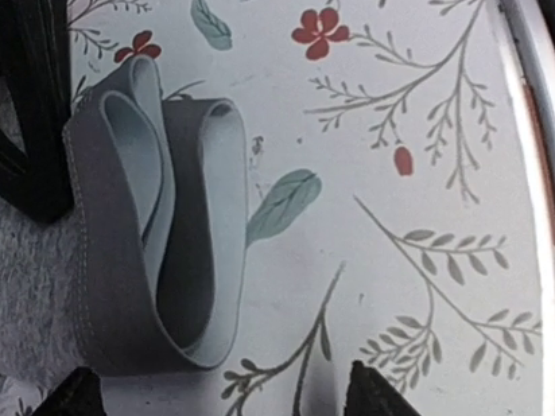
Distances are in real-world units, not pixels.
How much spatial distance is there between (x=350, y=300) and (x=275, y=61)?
7.6 centimetres

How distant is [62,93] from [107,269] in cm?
6.0

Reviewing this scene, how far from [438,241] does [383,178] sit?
0.024 metres

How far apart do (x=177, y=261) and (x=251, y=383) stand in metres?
0.040

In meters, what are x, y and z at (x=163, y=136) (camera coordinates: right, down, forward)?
(-0.030, -0.019, 0.116)

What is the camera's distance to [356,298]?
0.405ft

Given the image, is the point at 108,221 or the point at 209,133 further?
the point at 209,133

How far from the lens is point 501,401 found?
0.112m

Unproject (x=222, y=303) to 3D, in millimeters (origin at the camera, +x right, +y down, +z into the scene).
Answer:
(-15, 27, 125)

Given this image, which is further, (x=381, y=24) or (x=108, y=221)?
(x=381, y=24)

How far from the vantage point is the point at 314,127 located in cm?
13.3

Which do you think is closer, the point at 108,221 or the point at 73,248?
the point at 108,221

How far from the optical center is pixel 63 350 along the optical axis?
12.8 cm

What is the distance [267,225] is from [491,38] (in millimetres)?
92

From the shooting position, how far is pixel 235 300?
0.127 metres

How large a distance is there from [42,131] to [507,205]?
0.134 m

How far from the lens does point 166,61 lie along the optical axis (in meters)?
0.145

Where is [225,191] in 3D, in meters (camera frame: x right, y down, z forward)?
(-0.015, -0.005, 0.130)

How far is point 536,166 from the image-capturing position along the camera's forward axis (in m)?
0.124

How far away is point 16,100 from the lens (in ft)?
0.362

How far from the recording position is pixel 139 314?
0.100 m
